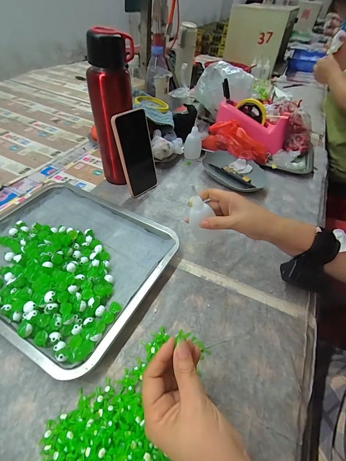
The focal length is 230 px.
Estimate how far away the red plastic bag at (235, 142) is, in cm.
59.5
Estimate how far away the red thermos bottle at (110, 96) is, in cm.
45.8
